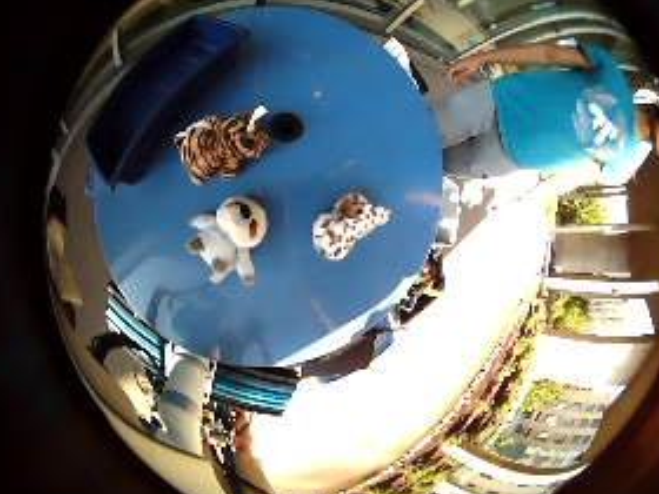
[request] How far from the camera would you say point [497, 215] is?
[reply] 2232 millimetres.
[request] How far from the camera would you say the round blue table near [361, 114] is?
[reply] 384 millimetres.
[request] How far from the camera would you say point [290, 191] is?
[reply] 359 millimetres.
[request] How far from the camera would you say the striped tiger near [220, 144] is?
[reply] 245 millimetres.
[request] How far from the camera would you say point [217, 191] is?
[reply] 311 millimetres.
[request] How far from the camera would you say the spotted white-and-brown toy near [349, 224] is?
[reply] 334 millimetres.
